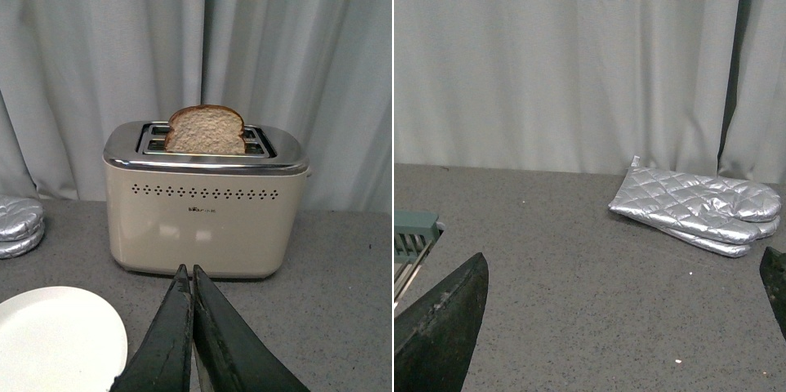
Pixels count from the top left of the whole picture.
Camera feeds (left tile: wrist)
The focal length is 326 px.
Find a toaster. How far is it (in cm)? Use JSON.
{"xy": [206, 201], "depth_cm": 38.6}
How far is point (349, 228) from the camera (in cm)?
58.1
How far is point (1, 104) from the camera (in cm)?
54.3
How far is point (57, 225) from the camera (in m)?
0.579
